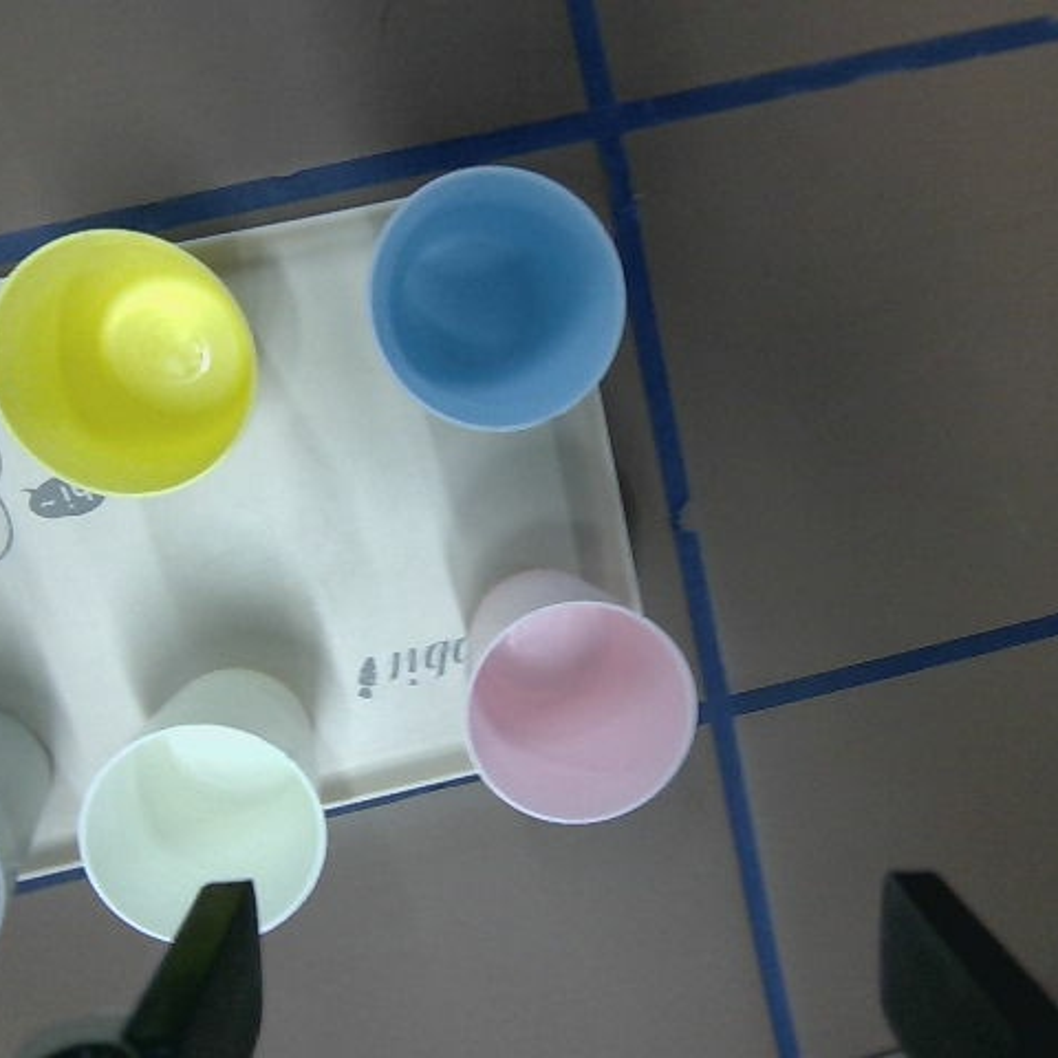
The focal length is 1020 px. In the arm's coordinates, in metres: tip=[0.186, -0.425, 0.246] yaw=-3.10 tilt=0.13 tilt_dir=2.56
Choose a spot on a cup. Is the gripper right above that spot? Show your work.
Cup: pixel (494, 270)
Spot straight below the gripper: (455, 564)
Gap right in the picture ≈ 0.016 m
Gap up in the picture ≈ 0.110 m
Picture right, in the arm's axes = (cos(yaw), sin(yaw)) = (cos(-3.10), sin(-3.10)) = (-0.999, -0.042)
Picture up, in the arm's axes = (-sin(yaw), cos(yaw)) = (0.042, -0.999)
Move = gap right × picture right + gap up × picture up = 0.016 × (-0.999, -0.042) + 0.110 × (0.042, -0.999) = (-0.011, -0.111) m
Target = tip + move = (0.186, -0.425) + (-0.011, -0.111) = (0.175, -0.536) m
Distance to move = √((-0.011)² + (-0.111)²) = 0.112 m
Lined up (within 0.02 m)? 0.112 ≥ 0.02, so no
